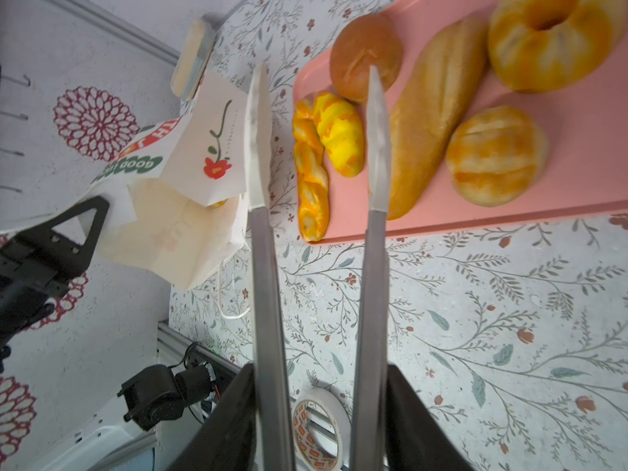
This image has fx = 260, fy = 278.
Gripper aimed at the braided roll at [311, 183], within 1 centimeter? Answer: no
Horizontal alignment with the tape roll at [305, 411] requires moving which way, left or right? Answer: left
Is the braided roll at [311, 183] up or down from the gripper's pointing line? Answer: down
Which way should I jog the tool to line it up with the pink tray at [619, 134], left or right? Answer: right
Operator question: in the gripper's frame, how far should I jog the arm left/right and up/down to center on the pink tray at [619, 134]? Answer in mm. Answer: right 235 millimeters / up 57 millimeters
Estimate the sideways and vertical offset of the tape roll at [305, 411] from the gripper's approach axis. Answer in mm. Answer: left 21 millimeters / down 317 millimeters
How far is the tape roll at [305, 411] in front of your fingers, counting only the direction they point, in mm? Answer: about 174 millimeters
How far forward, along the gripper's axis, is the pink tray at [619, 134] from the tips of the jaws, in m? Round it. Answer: about 0.15 meters
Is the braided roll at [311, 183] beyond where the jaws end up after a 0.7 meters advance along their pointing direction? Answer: no
